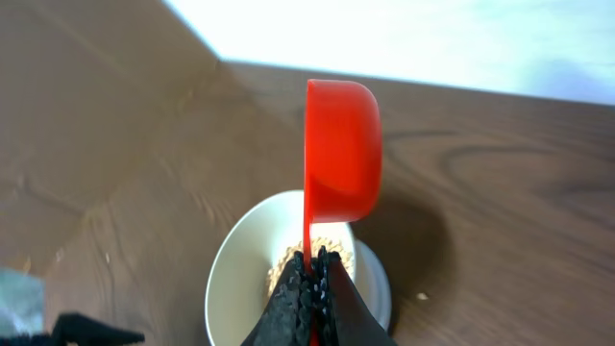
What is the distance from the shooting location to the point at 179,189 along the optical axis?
67.6 centimetres

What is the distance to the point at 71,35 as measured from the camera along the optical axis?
743mm

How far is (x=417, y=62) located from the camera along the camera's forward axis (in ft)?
1.368

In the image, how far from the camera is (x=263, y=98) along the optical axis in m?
0.678

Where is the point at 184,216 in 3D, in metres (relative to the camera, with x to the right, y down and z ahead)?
(-0.236, 0.089, 0.610)

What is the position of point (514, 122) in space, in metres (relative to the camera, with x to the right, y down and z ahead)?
(0.231, -0.054, 0.340)

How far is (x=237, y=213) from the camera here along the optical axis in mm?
521

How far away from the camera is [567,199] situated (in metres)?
0.276

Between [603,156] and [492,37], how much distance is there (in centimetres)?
15.0

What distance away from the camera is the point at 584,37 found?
0.860 feet

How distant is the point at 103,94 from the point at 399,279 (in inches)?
33.92

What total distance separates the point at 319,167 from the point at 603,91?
346mm

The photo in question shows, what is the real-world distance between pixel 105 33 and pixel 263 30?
457 mm

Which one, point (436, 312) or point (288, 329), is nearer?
point (288, 329)

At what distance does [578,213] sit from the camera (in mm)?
267

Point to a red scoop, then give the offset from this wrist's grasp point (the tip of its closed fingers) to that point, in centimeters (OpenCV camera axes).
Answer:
[342,144], offset (1.2, -4.3, 0.5)

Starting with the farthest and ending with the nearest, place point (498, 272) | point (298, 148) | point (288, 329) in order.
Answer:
point (298, 148), point (498, 272), point (288, 329)

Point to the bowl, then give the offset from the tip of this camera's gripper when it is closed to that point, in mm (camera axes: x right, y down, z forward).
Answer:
[231, 279], offset (-79, 82, 241)

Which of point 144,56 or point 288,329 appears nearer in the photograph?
point 288,329
